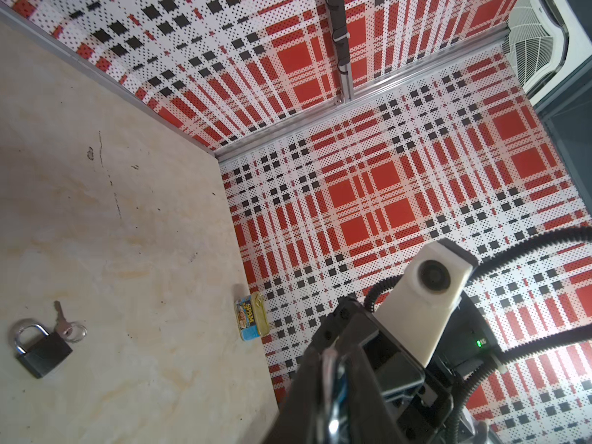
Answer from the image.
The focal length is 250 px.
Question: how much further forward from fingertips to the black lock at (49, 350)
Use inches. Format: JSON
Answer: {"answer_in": 4.6}

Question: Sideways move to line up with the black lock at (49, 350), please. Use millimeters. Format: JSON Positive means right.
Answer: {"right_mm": -290}

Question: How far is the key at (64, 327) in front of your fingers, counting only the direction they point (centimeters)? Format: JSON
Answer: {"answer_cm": 14.5}

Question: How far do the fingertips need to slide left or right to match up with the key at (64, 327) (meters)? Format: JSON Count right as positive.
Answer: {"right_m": -0.303}

